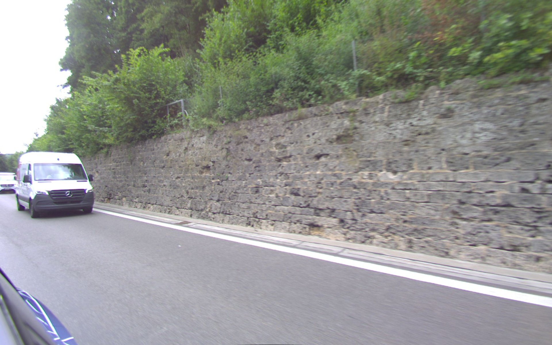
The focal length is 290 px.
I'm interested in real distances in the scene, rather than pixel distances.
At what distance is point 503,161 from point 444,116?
1.20 meters

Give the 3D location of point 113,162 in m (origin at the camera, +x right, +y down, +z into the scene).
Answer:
(-8.85, -0.50, 16.02)

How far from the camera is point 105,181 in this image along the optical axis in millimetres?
16188

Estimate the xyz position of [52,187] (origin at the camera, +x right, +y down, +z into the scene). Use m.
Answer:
(-9.20, 0.67, 12.01)

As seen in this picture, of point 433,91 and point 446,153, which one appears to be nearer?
point 446,153

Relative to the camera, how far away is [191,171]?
10.3 meters

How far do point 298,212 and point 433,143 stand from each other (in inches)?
123

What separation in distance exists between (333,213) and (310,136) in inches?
78.8

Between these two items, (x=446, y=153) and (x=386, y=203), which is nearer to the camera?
(x=446, y=153)

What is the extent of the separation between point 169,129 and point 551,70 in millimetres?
12338

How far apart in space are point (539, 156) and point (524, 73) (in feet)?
4.53

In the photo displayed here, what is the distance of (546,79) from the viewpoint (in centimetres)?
446

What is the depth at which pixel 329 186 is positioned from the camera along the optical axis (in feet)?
21.2

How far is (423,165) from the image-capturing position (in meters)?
5.27

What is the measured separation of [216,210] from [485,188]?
6684 mm

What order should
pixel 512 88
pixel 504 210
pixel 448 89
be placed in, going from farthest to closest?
pixel 448 89 → pixel 512 88 → pixel 504 210

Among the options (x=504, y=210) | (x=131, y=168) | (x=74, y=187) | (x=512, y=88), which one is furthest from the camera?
(x=131, y=168)

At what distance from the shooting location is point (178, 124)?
12525 millimetres

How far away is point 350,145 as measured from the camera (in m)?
6.33

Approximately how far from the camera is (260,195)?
7.73 meters

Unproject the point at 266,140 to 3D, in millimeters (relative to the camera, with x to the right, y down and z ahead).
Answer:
(-159, -866, 8200)

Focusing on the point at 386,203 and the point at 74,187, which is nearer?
the point at 386,203

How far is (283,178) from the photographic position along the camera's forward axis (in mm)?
7380
